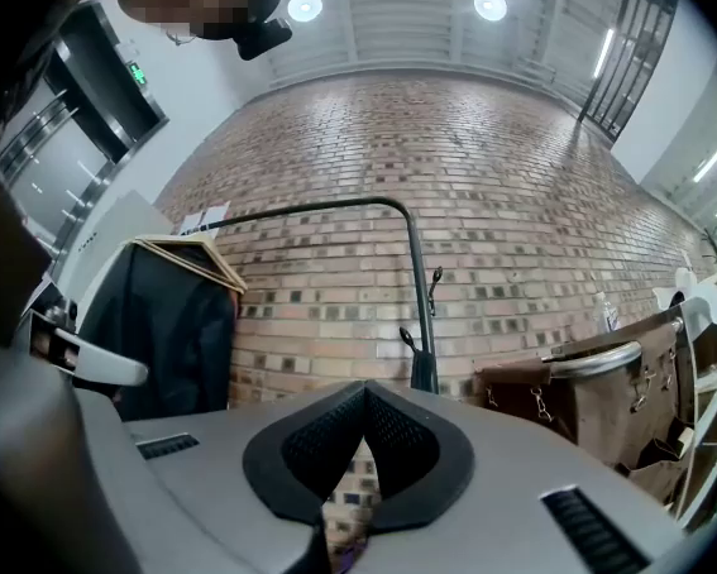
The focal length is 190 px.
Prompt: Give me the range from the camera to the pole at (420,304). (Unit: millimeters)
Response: about 396 mm

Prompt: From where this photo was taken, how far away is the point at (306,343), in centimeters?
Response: about 63.1 cm

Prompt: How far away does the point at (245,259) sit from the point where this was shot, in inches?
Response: about 32.2 in

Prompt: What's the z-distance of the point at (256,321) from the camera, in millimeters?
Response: about 690 mm

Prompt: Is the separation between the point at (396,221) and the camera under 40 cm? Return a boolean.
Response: false

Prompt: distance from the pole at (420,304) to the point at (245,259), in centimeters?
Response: about 79.5 cm

